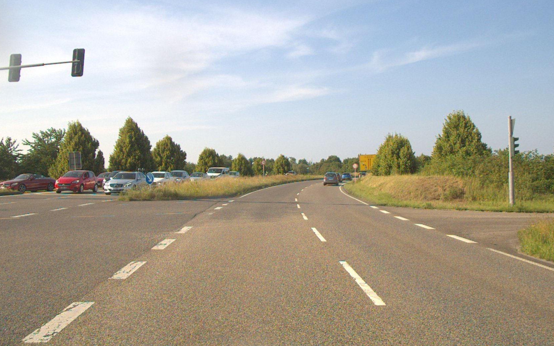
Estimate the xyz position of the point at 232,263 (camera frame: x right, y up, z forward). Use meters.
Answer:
(-0.75, -1.46, 9.01)

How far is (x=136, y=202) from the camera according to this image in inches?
1002

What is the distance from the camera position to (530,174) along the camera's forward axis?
29698 mm

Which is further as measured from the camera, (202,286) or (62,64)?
(62,64)

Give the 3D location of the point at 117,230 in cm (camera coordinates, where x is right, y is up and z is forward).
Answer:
(-417, -143, 1394)

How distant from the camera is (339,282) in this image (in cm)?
764

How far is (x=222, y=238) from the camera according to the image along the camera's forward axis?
12468 mm

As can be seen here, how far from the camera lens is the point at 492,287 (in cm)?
752

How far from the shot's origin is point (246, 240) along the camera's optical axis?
1231 cm

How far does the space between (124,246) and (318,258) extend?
13.3 feet

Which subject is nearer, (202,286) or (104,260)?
(202,286)

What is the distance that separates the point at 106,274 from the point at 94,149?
203ft

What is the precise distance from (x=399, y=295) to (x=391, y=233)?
760 cm

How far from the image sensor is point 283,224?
634 inches

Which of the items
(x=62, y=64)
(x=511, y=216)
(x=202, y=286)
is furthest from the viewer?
(x=62, y=64)

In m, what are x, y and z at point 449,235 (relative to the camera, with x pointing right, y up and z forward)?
(4.47, -1.56, 14.00)

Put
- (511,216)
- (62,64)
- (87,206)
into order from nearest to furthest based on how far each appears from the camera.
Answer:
(511,216), (87,206), (62,64)

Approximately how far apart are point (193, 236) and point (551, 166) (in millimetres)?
24805

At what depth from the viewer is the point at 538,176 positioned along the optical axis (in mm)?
29980

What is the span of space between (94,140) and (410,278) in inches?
2572

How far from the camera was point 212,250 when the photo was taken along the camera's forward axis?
34.4ft

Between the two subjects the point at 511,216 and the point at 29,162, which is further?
the point at 29,162

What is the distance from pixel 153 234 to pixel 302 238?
3614 millimetres
